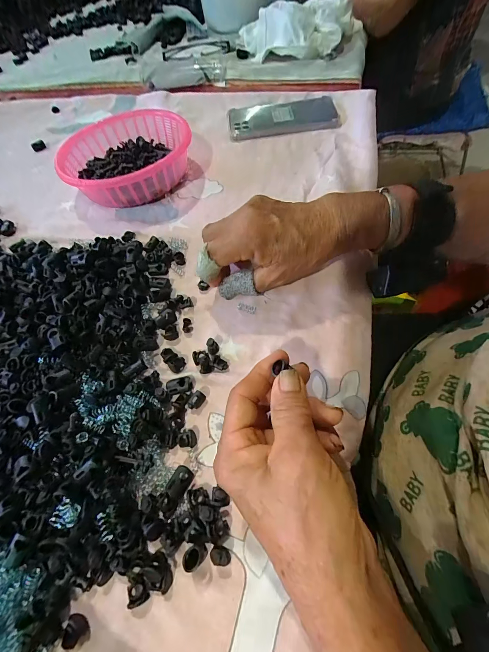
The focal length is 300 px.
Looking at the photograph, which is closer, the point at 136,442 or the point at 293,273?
the point at 136,442

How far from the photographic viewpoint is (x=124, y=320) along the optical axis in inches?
10.84

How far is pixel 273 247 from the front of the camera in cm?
23.9

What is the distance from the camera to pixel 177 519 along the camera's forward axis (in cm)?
19.8

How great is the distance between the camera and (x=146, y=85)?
0.587 m

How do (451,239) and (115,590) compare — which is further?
(451,239)

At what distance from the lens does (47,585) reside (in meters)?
0.185

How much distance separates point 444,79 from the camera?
2.677 ft

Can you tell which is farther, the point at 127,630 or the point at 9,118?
the point at 9,118

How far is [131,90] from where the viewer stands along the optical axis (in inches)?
23.53

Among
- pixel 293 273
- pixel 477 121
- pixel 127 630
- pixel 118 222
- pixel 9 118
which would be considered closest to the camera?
pixel 127 630

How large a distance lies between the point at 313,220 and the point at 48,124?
1.919ft

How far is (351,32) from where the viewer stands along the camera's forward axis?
2.347 feet

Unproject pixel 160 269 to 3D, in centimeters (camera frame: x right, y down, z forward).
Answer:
(-9.0, -6.1, 31.8)

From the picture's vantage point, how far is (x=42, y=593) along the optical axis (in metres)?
0.184

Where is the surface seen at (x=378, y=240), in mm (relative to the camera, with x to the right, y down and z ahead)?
(119, -76, 263)

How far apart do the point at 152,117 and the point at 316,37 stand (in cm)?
53.1

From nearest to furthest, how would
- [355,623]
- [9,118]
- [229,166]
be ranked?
[355,623] → [229,166] → [9,118]

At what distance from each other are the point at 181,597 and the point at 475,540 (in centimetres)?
17.3

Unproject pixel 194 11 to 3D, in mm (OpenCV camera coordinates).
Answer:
(-132, -825, 776)

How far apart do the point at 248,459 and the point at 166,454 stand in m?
0.097

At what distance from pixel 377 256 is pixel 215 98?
49.7 cm

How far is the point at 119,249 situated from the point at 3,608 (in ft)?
0.970
